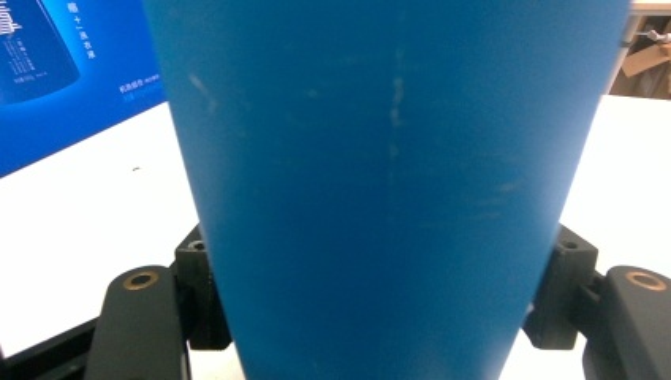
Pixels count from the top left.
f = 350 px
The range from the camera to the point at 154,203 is 22.2 centimeters.
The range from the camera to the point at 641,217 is 19.8 centimeters.
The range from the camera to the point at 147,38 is 33.3 centimeters.
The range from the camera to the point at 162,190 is 23.3 centimeters.
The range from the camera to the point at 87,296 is 16.3 centimeters.
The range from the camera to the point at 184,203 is 22.2 centimeters.
